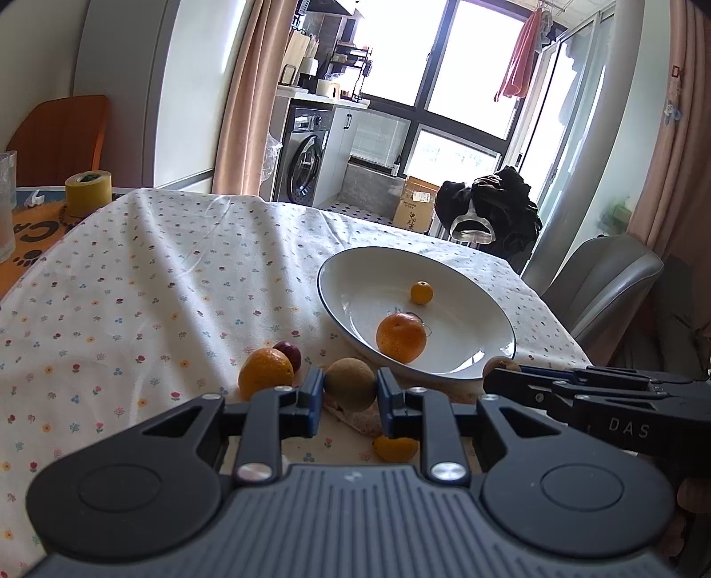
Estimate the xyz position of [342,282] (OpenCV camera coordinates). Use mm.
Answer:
(-10, -15, 337)

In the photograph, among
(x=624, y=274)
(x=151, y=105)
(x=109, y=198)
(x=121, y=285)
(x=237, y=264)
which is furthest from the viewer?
(x=624, y=274)

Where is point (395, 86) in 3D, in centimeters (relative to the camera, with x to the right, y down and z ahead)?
(37.4, -180.9, 241.4)

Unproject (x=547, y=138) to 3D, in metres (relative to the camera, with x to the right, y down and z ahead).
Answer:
(1.216, -0.985, 1.627)

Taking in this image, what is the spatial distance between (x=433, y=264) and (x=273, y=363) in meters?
0.255

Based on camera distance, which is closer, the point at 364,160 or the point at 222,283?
the point at 222,283

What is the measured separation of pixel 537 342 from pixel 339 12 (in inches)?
95.54

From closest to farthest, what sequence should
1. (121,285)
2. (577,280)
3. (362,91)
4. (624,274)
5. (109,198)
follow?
(121,285)
(109,198)
(624,274)
(577,280)
(362,91)

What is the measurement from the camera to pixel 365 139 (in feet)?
8.825

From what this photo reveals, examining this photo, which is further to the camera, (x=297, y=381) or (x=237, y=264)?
(x=237, y=264)

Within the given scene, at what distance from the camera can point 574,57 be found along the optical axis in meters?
1.387

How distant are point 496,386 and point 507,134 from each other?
2784 millimetres

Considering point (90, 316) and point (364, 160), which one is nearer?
point (90, 316)

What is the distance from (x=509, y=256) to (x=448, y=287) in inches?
37.80

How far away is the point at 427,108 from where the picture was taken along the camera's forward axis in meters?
2.398

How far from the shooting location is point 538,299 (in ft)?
1.637

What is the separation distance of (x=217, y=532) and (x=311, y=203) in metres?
2.291

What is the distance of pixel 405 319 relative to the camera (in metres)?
0.275

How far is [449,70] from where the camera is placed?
85.15 inches

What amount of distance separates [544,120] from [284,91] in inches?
63.97

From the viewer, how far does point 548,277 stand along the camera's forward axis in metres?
1.231

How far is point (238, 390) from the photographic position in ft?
0.702

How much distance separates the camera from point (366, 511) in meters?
0.049
